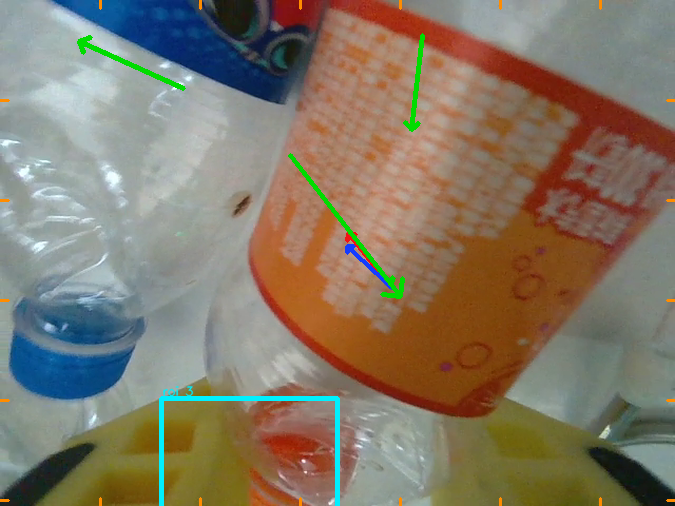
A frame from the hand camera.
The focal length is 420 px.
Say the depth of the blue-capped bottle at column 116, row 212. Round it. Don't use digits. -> Eight centimetres
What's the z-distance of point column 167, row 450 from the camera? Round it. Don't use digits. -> Seven centimetres
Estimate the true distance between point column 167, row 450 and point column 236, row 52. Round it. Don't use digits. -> Seven centimetres
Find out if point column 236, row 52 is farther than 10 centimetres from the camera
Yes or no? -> No
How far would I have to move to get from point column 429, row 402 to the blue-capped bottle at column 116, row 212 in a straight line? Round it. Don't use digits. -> Seven centimetres
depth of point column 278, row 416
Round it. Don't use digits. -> Seven centimetres
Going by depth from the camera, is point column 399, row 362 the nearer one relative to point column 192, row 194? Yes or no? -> Yes
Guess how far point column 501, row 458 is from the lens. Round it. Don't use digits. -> Six centimetres
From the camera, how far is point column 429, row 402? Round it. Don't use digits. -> Six centimetres
